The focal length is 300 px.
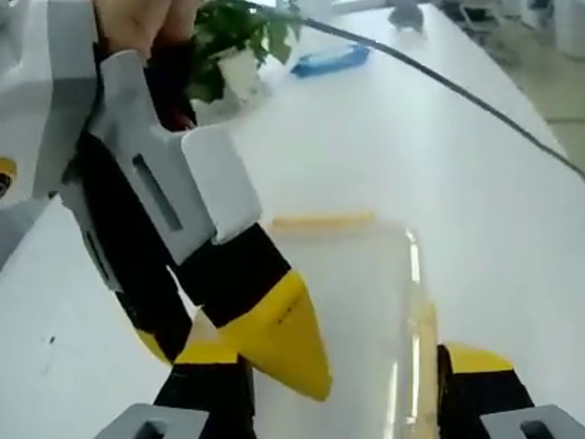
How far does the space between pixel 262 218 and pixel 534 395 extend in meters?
0.283

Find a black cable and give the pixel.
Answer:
(471,97)

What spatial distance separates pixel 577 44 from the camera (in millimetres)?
1532

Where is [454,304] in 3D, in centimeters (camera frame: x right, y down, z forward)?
(10.7, 5.9, 17.7)

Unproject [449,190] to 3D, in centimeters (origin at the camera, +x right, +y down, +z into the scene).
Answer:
(14.3, -2.6, 25.2)

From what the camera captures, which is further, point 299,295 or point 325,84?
point 325,84

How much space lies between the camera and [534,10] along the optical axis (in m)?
1.855

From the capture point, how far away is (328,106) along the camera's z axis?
47.6cm

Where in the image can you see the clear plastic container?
(352, 317)

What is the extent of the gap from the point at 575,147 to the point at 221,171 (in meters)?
1.955

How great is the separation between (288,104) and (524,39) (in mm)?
3443

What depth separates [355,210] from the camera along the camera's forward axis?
0.910 feet

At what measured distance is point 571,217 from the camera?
0.175 metres

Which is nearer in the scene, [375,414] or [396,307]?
[375,414]

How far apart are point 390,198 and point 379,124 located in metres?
0.153

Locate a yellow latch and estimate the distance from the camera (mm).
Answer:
[322,221], 280 mm

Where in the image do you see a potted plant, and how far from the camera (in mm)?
(238,20), 498 mm

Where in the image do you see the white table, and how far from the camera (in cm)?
(501, 203), 21.8 cm

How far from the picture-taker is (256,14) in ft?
1.721

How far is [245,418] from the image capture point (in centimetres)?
7.8

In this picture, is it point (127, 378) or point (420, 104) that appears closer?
point (127, 378)

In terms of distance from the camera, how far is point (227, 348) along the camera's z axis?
9.4 cm
